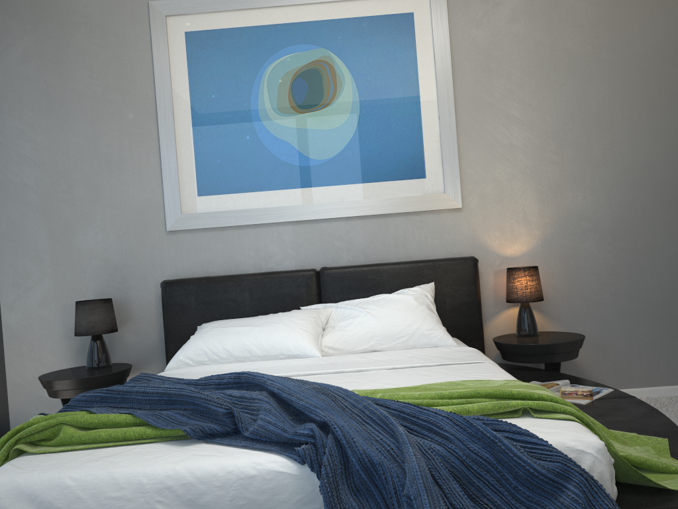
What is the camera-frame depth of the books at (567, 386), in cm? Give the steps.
Edges: (530, 382), (602, 395)
Physical size across the line of sight: about 33.3 cm
Apparent size = sqrt((602 - 530)^2 + (395 - 382)^2) = 73 px
Focal length: about 590 px
Depth = focal length * physical size / apparent size = 590 * 33.3 / 73 = 269.1 cm
